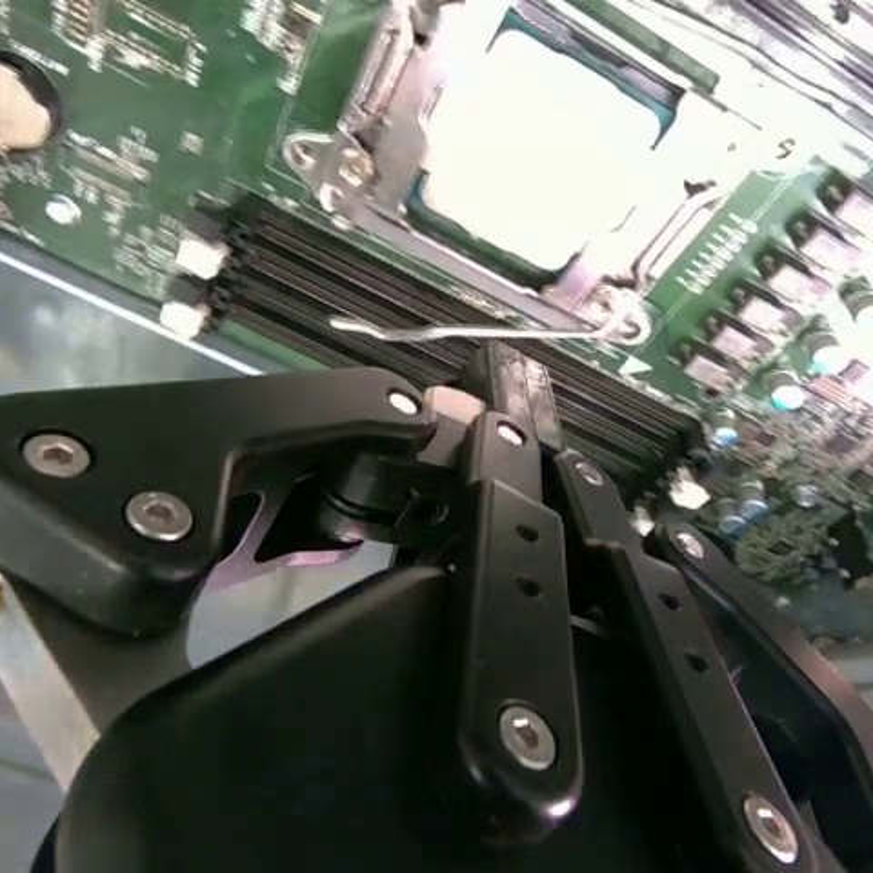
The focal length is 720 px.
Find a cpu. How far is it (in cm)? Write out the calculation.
Pixel: (541, 144)
Opposite edges: (445, 99), (629, 210)
Apparent size = √((629 - 445)² + (210 - 99)²) = 215 px
Actual size ≈ 4.8 cm
Depth = focal length × actual size / apparent size = 720 × 4.8 / 215 = 16.1 cm
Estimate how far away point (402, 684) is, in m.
0.073
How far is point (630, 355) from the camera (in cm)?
20.1
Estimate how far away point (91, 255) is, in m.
0.200
